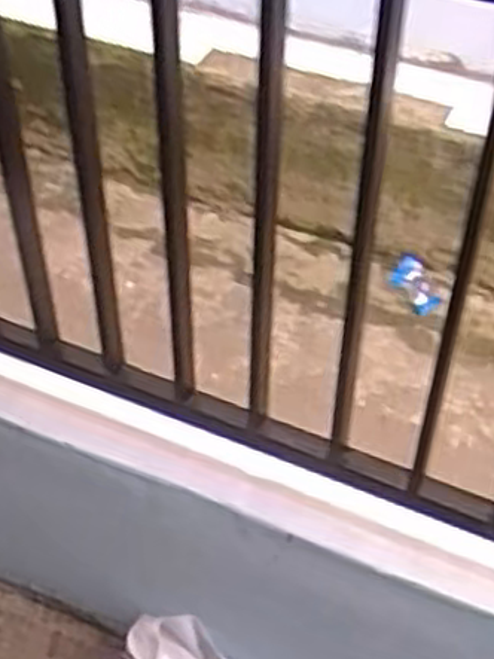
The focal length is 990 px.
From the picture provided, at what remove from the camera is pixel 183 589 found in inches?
54.50

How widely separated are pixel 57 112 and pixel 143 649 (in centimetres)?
174.8

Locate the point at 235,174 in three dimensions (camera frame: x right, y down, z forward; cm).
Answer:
(-3.0, -40.3, 265.0)

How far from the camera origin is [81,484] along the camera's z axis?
4.390 feet

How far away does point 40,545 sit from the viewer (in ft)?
4.943

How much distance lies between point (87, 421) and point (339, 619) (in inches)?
16.77

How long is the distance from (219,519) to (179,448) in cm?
11.4

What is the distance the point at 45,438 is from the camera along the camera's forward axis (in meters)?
1.306

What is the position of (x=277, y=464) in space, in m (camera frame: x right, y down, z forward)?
(0.039, 0.174, 1.258)

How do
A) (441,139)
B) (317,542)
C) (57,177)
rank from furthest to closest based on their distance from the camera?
(57,177) → (441,139) → (317,542)

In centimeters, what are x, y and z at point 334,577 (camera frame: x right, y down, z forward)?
(10.8, 30.8, 120.4)

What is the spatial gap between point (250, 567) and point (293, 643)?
0.143m

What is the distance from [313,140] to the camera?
96.60 inches

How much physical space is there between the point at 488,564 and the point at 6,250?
0.700 metres

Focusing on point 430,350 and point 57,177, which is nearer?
point 430,350

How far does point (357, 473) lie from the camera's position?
1134 millimetres

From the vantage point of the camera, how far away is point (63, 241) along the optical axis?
8.897 ft

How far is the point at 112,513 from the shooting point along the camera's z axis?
134.9 cm

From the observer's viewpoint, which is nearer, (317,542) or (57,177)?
(317,542)

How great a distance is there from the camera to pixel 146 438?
1320 mm

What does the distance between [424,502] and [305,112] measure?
4.953ft

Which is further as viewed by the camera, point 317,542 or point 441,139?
point 441,139

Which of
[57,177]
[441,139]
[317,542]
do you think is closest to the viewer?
[317,542]
